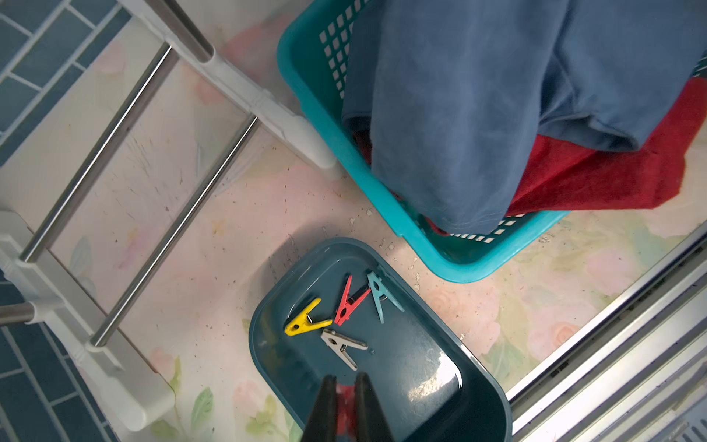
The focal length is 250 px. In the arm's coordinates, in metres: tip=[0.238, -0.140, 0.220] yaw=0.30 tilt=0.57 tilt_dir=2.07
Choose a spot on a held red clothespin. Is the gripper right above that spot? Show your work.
Held red clothespin: pixel (346, 405)
Going straight down, the gripper lands at: (368, 298)
Gap right in the picture ≈ 0.002 m
Gap up in the picture ≈ -0.004 m
Picture right, in the arm's axes = (cos(yaw), sin(yaw)) = (cos(0.30), sin(0.30)) = (0.955, 0.296)
Picture up, in the arm's axes = (-sin(yaw), cos(yaw)) = (-0.296, 0.955)
Move = gap right * picture right + gap up * picture up = 0.002 * (0.955, 0.296) + (-0.004) * (-0.296, 0.955) = (0.003, -0.003) m
Target = tip + move = (0.238, -0.140) + (0.003, -0.003) = (0.241, -0.143) m
Distance to move = sqrt(0.003^2 + (-0.003)^2) = 0.004 m
Lined up (within 0.02 m)? 0.004 < 0.02, so yes
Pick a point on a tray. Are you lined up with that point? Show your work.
Tray: pixel (421, 367)
Going straight down, the gripper lands at: (368, 298)
Gap right in the picture ≈ 0.059 m
Gap up in the picture ≈ -0.073 m
Picture right, in the arm's axes = (cos(yaw), sin(yaw)) = (cos(0.30), sin(0.30)) = (0.955, 0.296)
Picture up, in the arm's axes = (-sin(yaw), cos(yaw)) = (-0.296, 0.955)
Move = gap right * picture right + gap up * picture up = 0.059 * (0.955, 0.296) + (-0.073) * (-0.296, 0.955) = (0.078, -0.052) m
Target = tip + move = (0.238, -0.140) + (0.078, -0.052) = (0.316, -0.192) m
Distance to move = sqrt(0.078^2 + (-0.052)^2) = 0.094 m
Lined up (within 0.02 m)? 0.094 >= 0.02, so no
